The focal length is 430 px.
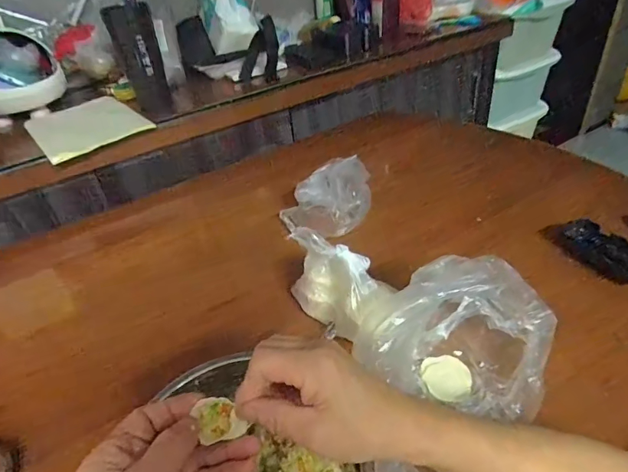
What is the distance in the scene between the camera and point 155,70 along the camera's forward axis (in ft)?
2.777

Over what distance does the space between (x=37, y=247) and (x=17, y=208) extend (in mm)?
88

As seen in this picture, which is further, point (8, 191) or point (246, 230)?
point (246, 230)

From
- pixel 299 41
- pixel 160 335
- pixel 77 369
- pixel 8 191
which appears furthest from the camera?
pixel 299 41

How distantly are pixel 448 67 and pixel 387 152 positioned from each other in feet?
1.341

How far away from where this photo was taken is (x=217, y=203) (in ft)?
3.368

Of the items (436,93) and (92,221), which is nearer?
(92,221)

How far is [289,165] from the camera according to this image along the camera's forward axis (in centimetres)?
106.9

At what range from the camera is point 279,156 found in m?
1.056

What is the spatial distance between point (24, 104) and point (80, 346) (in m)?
0.516

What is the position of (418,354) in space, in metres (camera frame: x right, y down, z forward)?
(0.112, 0.127, 0.461)

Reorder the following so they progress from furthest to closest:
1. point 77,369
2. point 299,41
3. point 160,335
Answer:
point 299,41 → point 160,335 → point 77,369

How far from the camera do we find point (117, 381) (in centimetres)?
94.0

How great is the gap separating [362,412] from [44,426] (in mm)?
829

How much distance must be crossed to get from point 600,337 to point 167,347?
851mm

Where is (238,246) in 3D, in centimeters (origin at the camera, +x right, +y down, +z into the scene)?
(-18.8, 2.6, 106.6)

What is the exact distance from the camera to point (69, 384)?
88.4cm

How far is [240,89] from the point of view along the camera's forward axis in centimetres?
96.3

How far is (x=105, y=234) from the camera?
0.932 metres

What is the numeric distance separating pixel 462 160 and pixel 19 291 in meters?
0.967

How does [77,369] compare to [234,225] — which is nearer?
[77,369]

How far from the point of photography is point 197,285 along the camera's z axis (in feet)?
3.408

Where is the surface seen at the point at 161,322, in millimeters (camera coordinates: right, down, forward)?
(-356, 204, 1004)
